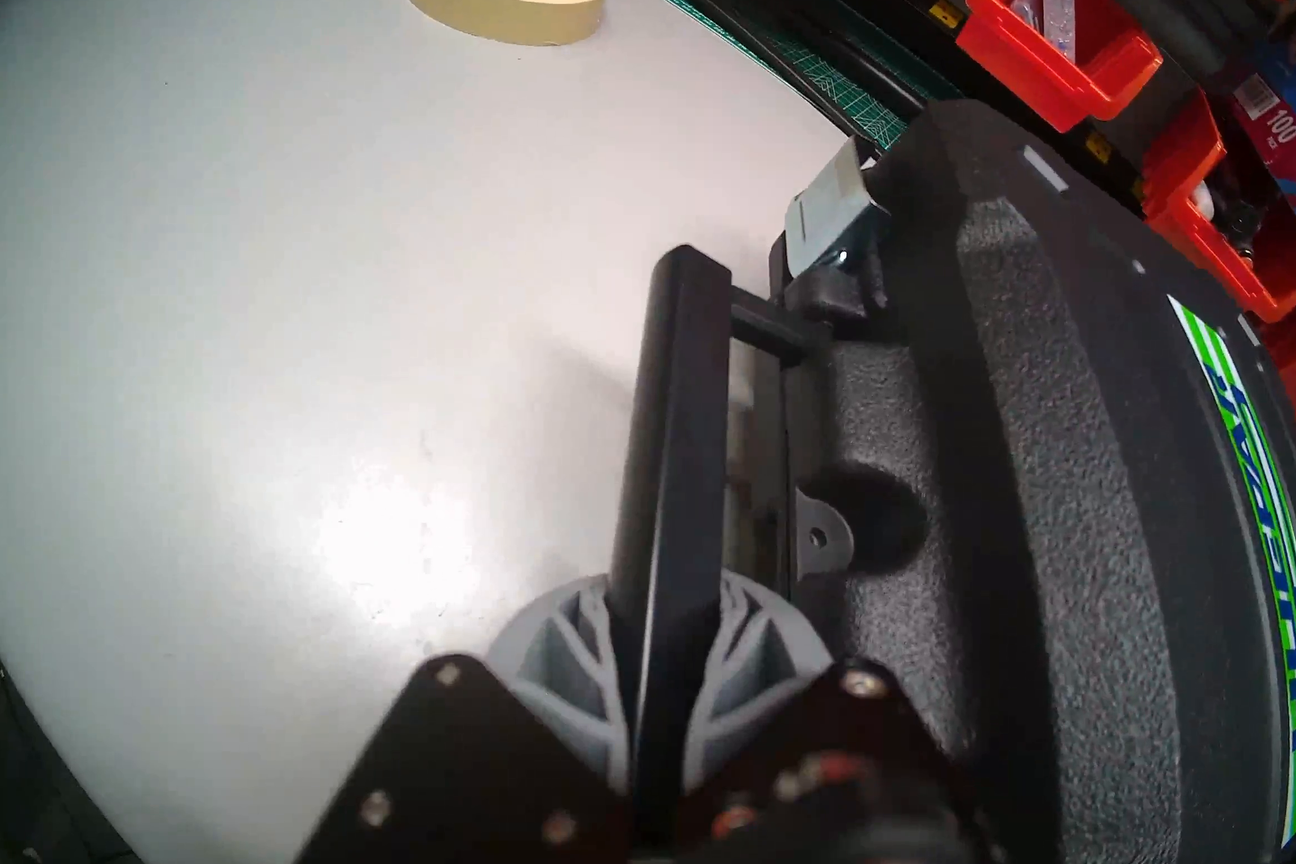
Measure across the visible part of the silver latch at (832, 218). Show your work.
Actual size ≈ 3.4 cm
Edge pixels: (787, 267), (865, 184)
Size in the image = sqrt((865 - 787)^2 + (267 - 184)^2) = 114 px
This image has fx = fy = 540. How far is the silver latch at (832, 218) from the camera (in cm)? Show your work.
Distance from the camera = focal length * actual size / size in the image = 540 * 3.4 / 114 = 16.1 cm
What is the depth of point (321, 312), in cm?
16.4
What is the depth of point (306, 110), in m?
0.198
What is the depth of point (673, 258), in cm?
13.9
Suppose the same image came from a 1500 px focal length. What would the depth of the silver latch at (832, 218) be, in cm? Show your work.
Distance from the camera = focal length * actual size / size in the image = 1500 * 3.4 / 114 = 44.7 cm
